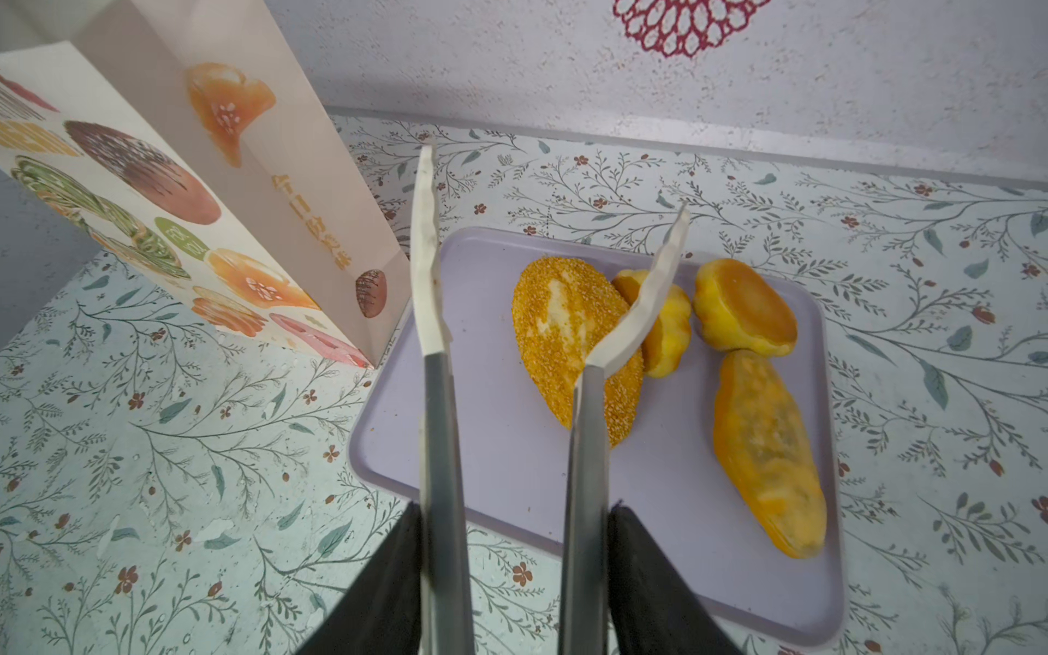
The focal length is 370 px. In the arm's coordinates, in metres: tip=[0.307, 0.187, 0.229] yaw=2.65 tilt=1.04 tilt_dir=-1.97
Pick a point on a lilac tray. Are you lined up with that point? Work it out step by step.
Lilac tray: pixel (498, 453)
Going straight down, the gripper lands at: (559, 552)
Offset right in the image ~ -0.048 m
Offset up in the image ~ 0.068 m
Image right, in the arm's axes = (cos(yaw), sin(yaw)) = (cos(2.65), sin(2.65)) = (-0.882, 0.472)
Image up, in the arm's axes = (-sin(yaw), cos(yaw)) = (-0.472, -0.882)
Move = offset right * image right + offset up * image up = -0.048 * (-0.882, 0.472) + 0.068 * (-0.472, -0.882) = (0.010, -0.083) m
New position = tip + move = (0.307, 0.187) + (0.010, -0.083) = (0.317, 0.104) m
Distance to move = sqrt(0.010**2 + (-0.083)**2) = 0.084 m
Lined up (within 0.02 m)? 0.084 >= 0.02, so no
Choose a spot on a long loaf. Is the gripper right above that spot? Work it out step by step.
Long loaf: pixel (766, 453)
Going straight down, the gripper lands at: (559, 552)
Offset right in the image ~ 0.148 m
Offset up in the image ~ 0.052 m
Image right, in the arm's axes = (cos(yaw), sin(yaw)) = (cos(2.65), sin(2.65)) = (-0.882, 0.472)
Image up, in the arm's axes = (-sin(yaw), cos(yaw)) = (-0.472, -0.882)
Move = offset right * image right + offset up * image up = 0.148 * (-0.882, 0.472) + 0.052 * (-0.472, -0.882) = (-0.155, 0.024) m
New position = tip + move = (0.307, 0.187) + (-0.155, 0.024) = (0.152, 0.211) m
Distance to move = sqrt((-0.155)**2 + 0.024**2) = 0.157 m
Lined up (within 0.02 m)? 0.157 >= 0.02, so no
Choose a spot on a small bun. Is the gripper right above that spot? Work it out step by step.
Small bun: pixel (669, 329)
Going straight down, the gripper lands at: (559, 552)
Offset right in the image ~ 0.096 m
Offset up in the image ~ 0.136 m
Image right, in the arm's axes = (cos(yaw), sin(yaw)) = (cos(2.65), sin(2.65)) = (-0.882, 0.472)
Image up, in the arm's axes = (-sin(yaw), cos(yaw)) = (-0.472, -0.882)
Move = offset right * image right + offset up * image up = 0.096 * (-0.882, 0.472) + 0.136 * (-0.472, -0.882) = (-0.149, -0.075) m
New position = tip + move = (0.307, 0.187) + (-0.149, -0.075) = (0.158, 0.112) m
Distance to move = sqrt((-0.149)**2 + (-0.075)**2) = 0.167 m
Lined up (within 0.02 m)? 0.167 >= 0.02, so no
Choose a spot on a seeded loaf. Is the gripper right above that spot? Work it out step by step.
Seeded loaf: pixel (561, 329)
Going straight down, the gripper lands at: (559, 552)
Offset right in the image ~ 0.014 m
Offset up in the image ~ 0.138 m
Image right, in the arm's axes = (cos(yaw), sin(yaw)) = (cos(2.65), sin(2.65)) = (-0.882, 0.472)
Image up, in the arm's axes = (-sin(yaw), cos(yaw)) = (-0.472, -0.882)
Move = offset right * image right + offset up * image up = 0.014 * (-0.882, 0.472) + 0.138 * (-0.472, -0.882) = (-0.077, -0.115) m
New position = tip + move = (0.307, 0.187) + (-0.077, -0.115) = (0.230, 0.072) m
Distance to move = sqrt((-0.077)**2 + (-0.115)**2) = 0.138 m
Lined up (within 0.02 m)? 0.138 >= 0.02, so no
